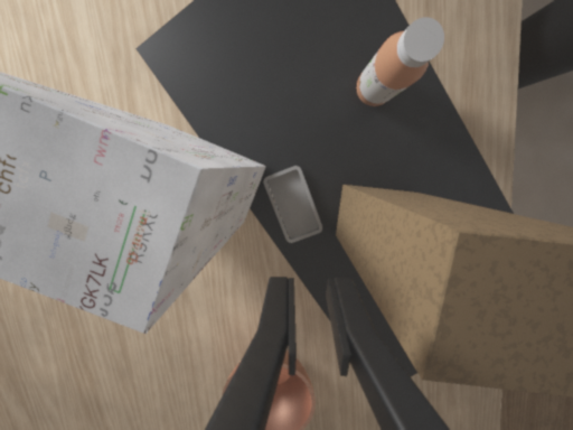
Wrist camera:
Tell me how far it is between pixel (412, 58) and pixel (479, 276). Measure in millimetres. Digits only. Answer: 174
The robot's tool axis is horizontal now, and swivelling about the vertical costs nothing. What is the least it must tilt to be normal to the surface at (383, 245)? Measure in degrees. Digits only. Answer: 0
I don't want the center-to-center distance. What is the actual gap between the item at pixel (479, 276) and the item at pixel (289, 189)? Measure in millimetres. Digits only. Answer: 20
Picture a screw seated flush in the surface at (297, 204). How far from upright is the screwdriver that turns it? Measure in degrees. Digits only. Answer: 0
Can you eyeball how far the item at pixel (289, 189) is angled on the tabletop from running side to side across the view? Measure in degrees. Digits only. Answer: 69
